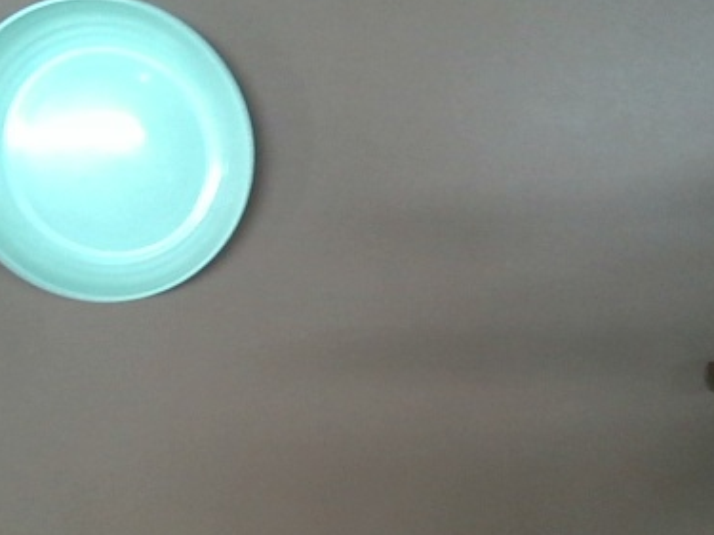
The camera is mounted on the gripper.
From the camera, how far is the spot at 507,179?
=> about 56.1 centimetres
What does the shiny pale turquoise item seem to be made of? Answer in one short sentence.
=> It looks like glossy plastic or glazed ceramic, but the photo doesn't show which.
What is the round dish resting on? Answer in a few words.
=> A plain greyish-brown surface
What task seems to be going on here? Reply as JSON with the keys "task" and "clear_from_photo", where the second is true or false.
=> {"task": "unknown", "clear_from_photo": false}
